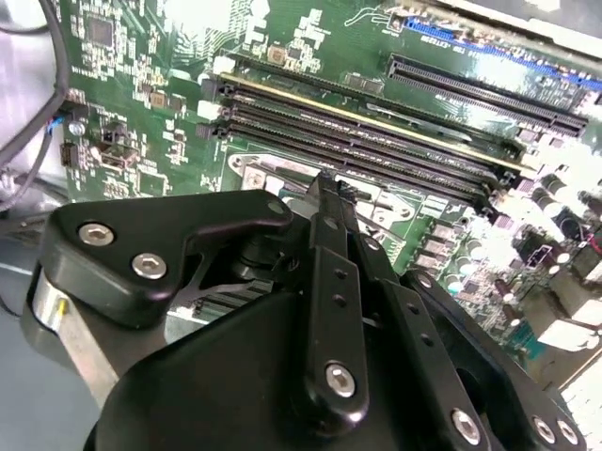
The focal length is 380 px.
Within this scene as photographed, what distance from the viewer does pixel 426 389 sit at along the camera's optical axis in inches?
2.71

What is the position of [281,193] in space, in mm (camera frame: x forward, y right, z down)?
(197, -9, -16)

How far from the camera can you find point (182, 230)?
8.4 centimetres

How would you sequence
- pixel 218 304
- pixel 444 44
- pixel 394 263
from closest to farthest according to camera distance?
pixel 444 44
pixel 394 263
pixel 218 304

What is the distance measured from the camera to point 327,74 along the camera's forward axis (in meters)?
0.17

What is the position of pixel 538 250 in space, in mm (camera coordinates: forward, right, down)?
(193, 125, 14)

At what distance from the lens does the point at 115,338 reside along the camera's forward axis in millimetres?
67

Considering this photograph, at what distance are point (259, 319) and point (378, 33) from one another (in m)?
0.14

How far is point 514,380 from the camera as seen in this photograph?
0.288 ft

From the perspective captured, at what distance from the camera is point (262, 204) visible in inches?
4.36

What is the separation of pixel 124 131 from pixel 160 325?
0.505 ft

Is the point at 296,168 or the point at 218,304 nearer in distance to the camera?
the point at 296,168

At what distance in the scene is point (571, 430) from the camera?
0.08 meters

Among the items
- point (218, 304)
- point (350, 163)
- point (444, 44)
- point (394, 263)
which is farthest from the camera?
point (218, 304)

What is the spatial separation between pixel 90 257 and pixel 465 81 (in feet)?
0.52

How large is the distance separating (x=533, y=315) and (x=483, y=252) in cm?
5.2

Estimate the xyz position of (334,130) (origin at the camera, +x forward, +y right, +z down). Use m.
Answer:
(0.182, 0.017, -0.045)

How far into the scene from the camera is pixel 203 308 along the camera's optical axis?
0.829 feet

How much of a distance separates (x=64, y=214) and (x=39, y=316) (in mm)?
22

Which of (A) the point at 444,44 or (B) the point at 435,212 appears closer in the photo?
(A) the point at 444,44

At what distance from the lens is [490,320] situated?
23.6cm

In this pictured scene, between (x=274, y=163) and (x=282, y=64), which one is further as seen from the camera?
(x=274, y=163)

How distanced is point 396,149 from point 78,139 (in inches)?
6.68
